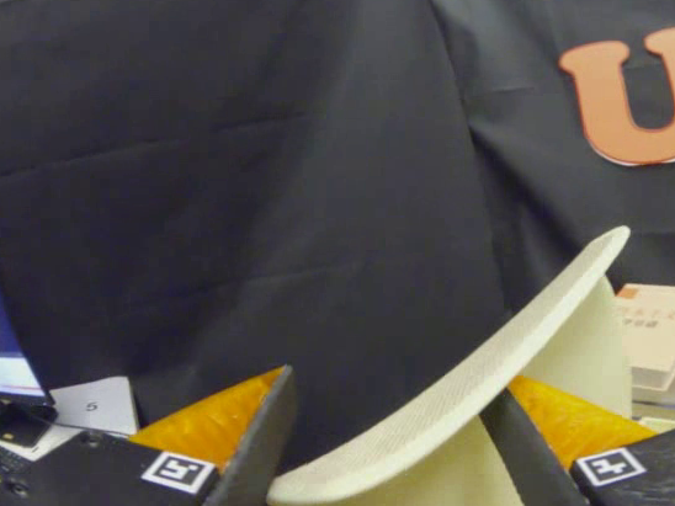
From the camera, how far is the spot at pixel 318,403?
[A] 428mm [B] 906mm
B
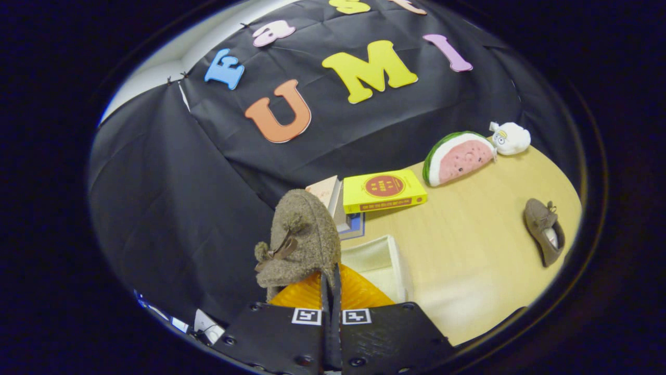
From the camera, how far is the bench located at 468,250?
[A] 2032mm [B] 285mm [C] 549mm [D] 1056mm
B
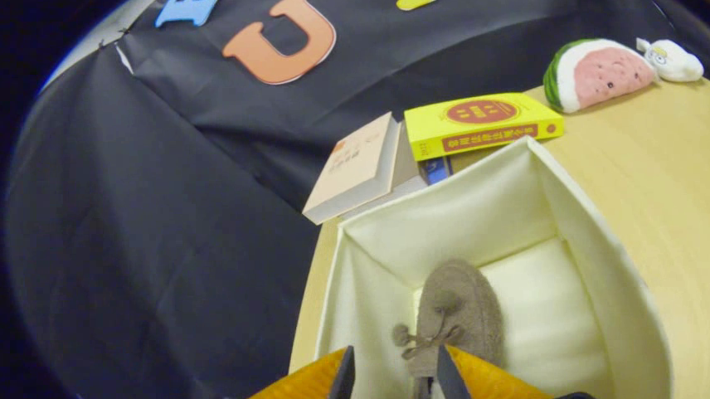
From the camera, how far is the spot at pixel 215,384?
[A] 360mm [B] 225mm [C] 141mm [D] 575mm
D
